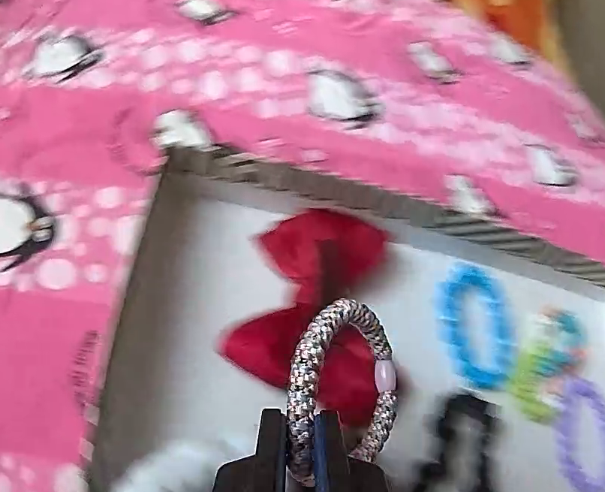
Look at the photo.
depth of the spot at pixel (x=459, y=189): 0.312 m
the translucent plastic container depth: not in this picture
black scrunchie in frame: 1
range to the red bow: 0.208 m
